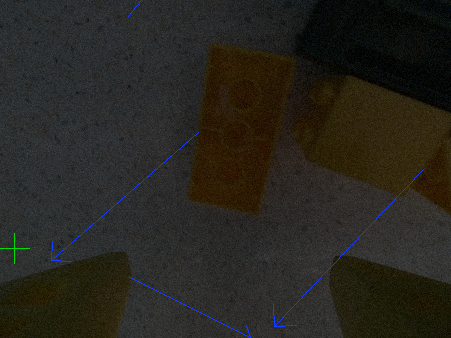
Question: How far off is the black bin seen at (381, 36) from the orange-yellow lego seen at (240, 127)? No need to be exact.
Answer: It comes to 6 cm.

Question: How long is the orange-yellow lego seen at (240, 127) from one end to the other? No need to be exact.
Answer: Approximately 6 cm.

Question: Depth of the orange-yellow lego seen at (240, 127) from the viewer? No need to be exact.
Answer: 11 cm or so.

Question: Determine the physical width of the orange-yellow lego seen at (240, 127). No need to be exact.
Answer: Maybe 3 cm.

